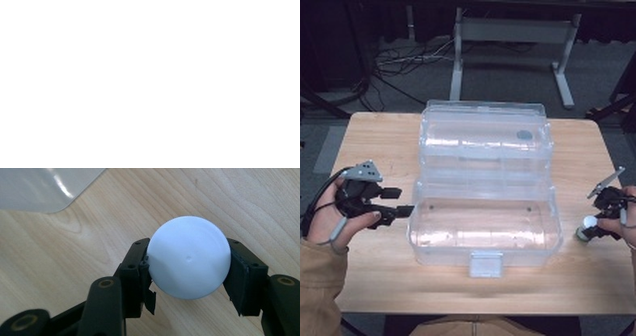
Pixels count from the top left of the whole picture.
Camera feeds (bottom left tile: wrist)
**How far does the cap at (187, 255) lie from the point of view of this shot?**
80 mm.

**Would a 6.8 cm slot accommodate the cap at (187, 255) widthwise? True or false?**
True.

